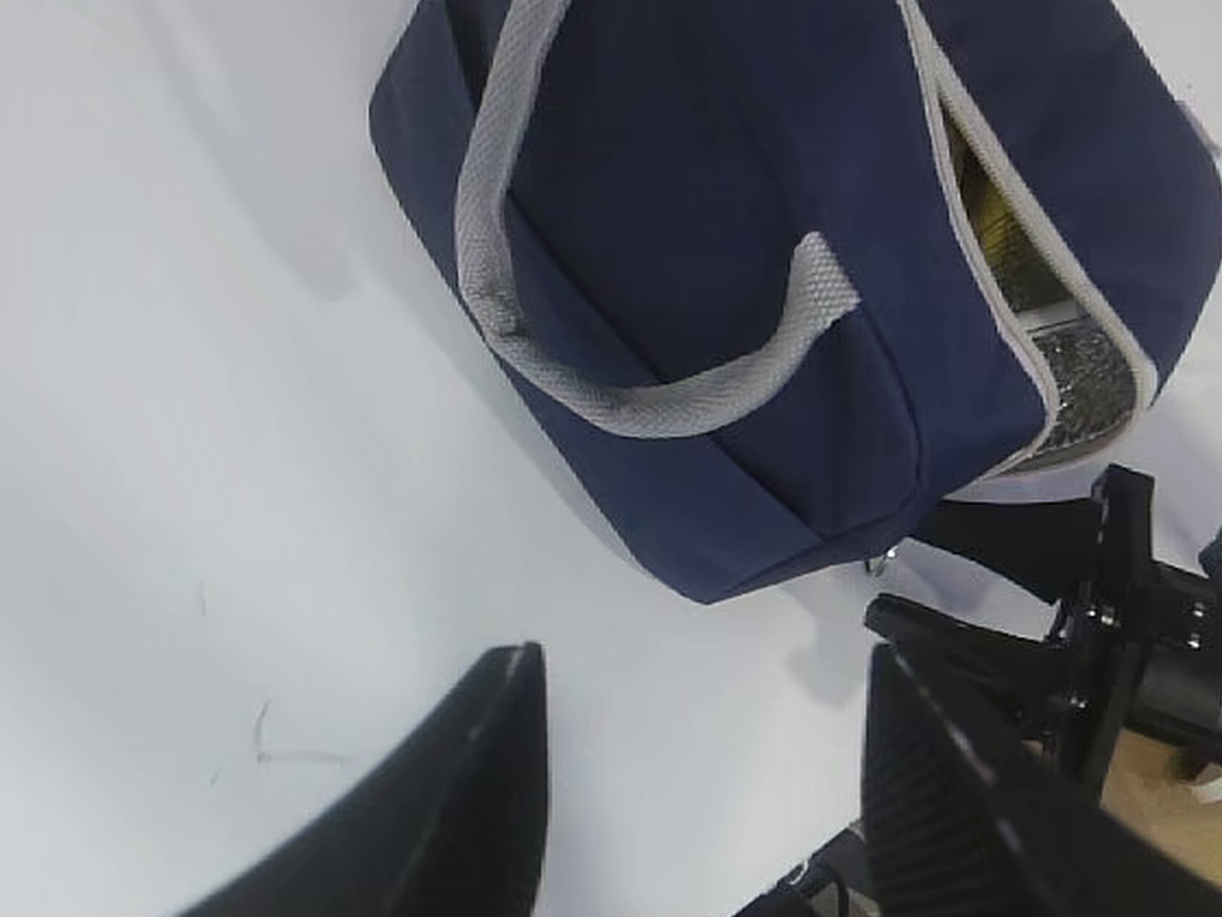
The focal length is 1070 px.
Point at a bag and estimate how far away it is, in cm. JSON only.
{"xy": [823, 241], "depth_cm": 25.1}
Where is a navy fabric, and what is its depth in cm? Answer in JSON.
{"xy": [729, 103], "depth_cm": 26.0}
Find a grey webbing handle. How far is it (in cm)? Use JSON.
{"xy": [697, 405], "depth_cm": 28.1}
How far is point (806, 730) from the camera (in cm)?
45.0
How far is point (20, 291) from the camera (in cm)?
37.7
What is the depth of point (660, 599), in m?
0.438
